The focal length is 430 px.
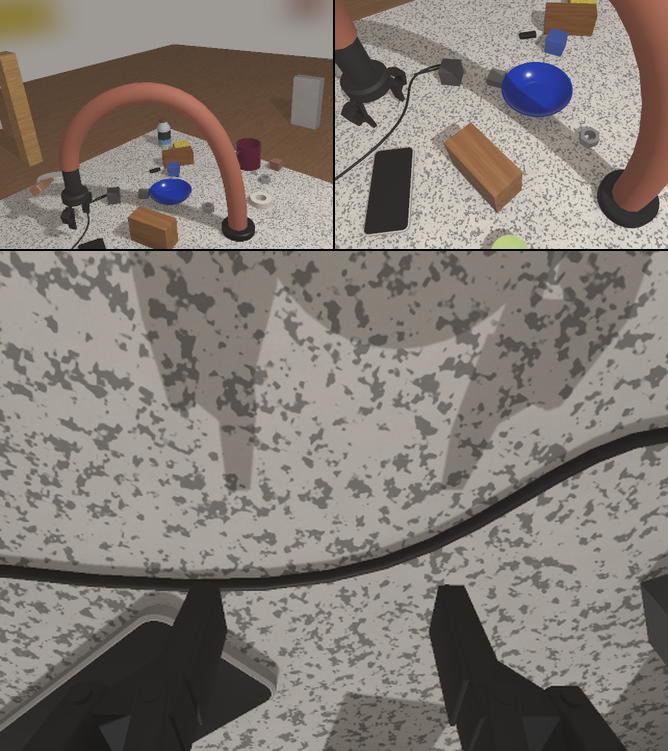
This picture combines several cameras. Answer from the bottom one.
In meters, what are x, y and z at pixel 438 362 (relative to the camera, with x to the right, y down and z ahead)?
(0.030, -0.040, 0.125)

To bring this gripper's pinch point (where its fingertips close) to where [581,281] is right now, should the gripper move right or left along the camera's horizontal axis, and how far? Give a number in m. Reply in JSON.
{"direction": "right", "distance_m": 0.066}

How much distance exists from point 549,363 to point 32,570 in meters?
0.189

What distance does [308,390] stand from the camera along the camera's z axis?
0.423ft

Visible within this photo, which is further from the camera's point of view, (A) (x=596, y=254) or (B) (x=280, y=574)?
(B) (x=280, y=574)

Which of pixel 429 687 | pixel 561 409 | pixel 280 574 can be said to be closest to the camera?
pixel 561 409

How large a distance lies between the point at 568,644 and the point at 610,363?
0.411 feet

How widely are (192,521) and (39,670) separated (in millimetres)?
117

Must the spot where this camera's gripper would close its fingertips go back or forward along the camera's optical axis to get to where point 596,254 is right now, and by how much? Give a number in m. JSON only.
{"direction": "back", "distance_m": 0.020}

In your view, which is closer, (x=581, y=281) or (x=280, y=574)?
(x=581, y=281)

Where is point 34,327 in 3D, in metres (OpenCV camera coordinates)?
(-0.082, -0.047, 0.118)

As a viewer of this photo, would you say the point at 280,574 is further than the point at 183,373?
Yes

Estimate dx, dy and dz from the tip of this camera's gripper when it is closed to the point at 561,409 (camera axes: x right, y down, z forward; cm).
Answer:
(7.1, -6.0, 0.2)

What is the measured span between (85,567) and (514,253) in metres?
0.174

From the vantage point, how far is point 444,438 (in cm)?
13.8

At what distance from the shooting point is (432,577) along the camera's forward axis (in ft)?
0.556

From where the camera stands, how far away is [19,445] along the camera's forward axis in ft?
0.450

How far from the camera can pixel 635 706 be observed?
219 mm

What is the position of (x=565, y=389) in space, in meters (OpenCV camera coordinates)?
(0.069, -0.033, 0.130)

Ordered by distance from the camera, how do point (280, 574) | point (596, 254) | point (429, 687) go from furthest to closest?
point (429, 687) → point (280, 574) → point (596, 254)

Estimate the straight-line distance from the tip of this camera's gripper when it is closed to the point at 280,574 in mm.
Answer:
42

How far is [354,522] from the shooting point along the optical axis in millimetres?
155

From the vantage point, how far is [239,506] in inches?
5.93

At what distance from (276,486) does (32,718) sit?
6.74 inches

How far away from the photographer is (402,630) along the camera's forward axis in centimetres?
18.6

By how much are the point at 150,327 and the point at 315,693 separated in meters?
0.171

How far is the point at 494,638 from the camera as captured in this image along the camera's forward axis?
189 millimetres
